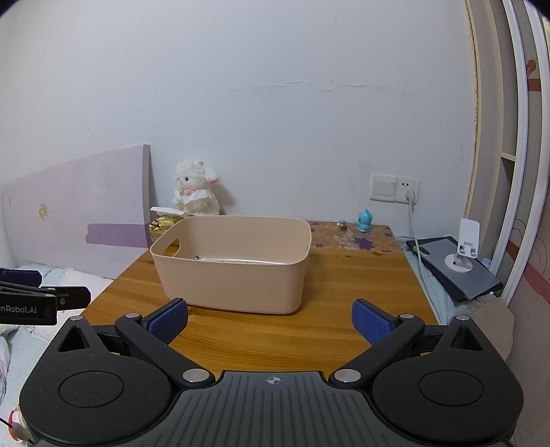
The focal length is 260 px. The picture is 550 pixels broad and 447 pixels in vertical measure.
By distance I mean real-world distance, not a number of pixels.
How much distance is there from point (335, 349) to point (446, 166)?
0.722 metres

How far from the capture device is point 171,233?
52.1 cm

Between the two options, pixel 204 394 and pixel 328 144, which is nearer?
pixel 204 394

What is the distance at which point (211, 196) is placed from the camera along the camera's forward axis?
0.776m

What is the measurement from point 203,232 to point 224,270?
0.746 ft

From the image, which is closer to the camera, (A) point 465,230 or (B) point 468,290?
(B) point 468,290

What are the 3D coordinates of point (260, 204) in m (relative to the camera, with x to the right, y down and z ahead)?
(-0.050, -0.126, 0.860)

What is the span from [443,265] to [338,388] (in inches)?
29.69

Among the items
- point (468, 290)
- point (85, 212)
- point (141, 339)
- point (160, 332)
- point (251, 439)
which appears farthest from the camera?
point (85, 212)

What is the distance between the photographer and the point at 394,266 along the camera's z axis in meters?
0.583

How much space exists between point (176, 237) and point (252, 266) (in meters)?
0.242

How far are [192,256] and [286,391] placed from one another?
1.924ft

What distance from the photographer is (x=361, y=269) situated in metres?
0.581

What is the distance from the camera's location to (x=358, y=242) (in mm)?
703

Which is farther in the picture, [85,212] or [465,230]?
[85,212]

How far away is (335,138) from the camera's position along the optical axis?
730mm

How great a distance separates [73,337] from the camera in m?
0.067

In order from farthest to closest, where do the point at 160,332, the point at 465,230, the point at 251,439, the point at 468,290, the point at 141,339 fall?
the point at 465,230 > the point at 468,290 > the point at 160,332 > the point at 141,339 > the point at 251,439

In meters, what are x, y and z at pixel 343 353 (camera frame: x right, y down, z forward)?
(0.107, 0.175, 0.363)

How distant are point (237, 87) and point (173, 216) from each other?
448mm

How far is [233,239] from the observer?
592 mm

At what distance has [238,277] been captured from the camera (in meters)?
0.402

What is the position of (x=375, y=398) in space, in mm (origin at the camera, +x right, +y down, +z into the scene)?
(23, 36, 47)
